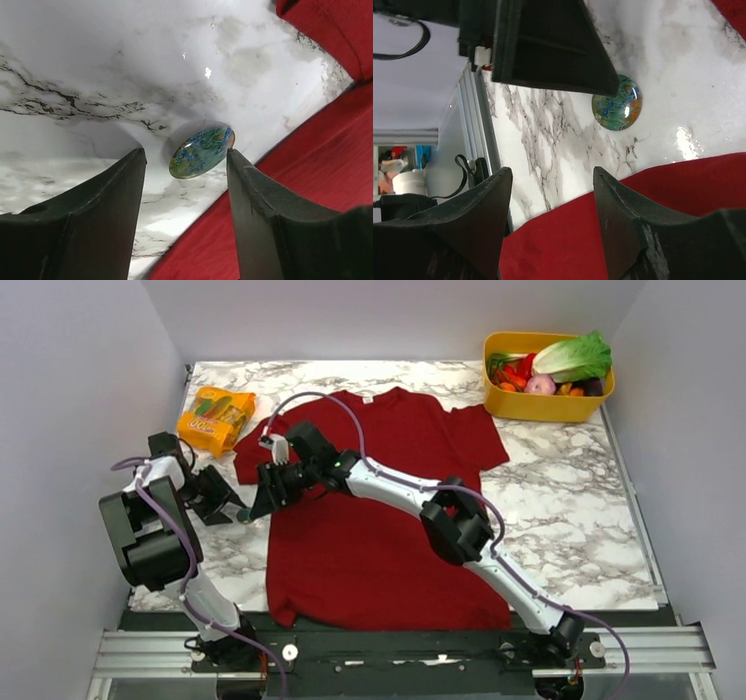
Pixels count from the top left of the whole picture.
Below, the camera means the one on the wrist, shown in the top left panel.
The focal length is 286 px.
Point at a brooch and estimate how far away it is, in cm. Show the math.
Position in the image: (202, 152)
Endpoints: (169, 172), (233, 133)
Size in the image = √((233 - 169)² + (172 - 133)²) = 75 px
Real size ≈ 4.4 cm
Distance = focal length × real size / size in the image = 286 × 4.4 / 75 = 16.8 cm
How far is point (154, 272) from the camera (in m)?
0.261
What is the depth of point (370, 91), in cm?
17.3
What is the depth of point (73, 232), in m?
0.064
